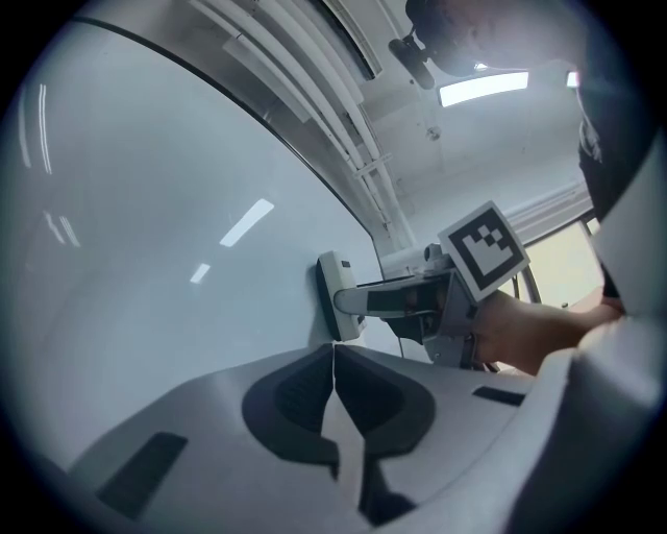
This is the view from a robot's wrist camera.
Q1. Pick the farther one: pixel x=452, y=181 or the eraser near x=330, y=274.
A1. Pixel x=452, y=181.

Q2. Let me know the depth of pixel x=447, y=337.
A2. 4.9 in.

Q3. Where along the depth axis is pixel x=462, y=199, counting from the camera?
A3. 69.3 in.

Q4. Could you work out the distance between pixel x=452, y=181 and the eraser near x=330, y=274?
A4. 111.3 in.

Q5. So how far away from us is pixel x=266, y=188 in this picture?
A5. 7.0 in.

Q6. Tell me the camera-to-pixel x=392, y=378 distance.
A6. 2.4 in.

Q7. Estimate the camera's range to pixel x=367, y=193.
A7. 67.1 in.

